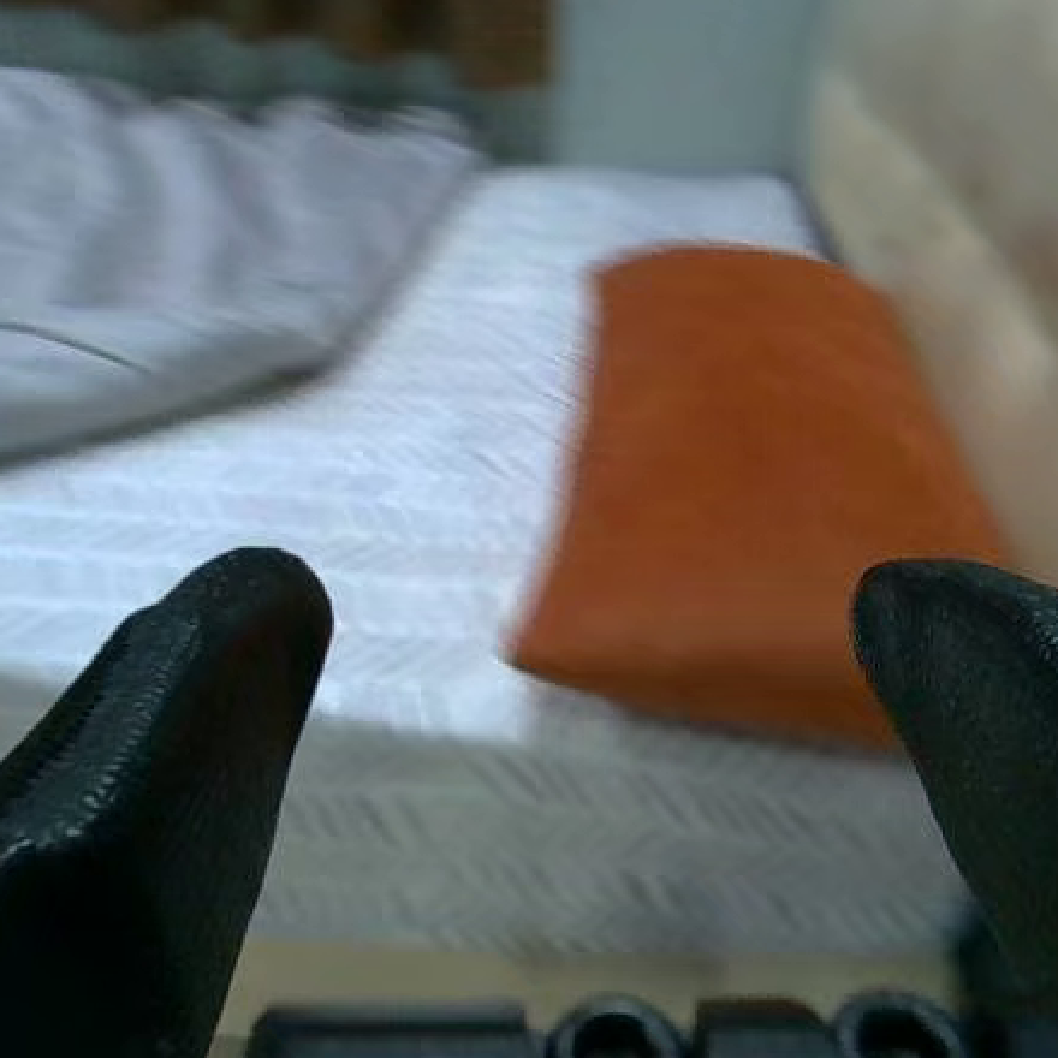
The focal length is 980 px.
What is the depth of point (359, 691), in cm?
48.9
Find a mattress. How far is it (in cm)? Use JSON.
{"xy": [479, 806], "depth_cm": 49.4}
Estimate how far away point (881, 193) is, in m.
0.841
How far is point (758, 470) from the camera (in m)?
0.500
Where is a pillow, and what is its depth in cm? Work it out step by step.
Location: (763, 455)
Endpoints: (578, 449), (1002, 549)
Size in the image = √((1002 − 578)² + (549 − 449)²) = 436 px
Actual size ≈ 22.4 cm
Distance from the camera = focal length × actual size ÷ size in the image = 980 × 22.4 ÷ 436 = 50.3 cm
